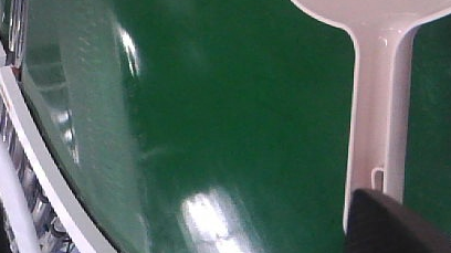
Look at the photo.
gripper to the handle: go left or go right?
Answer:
Right.
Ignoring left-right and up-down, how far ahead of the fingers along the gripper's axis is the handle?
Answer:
0.192 m.
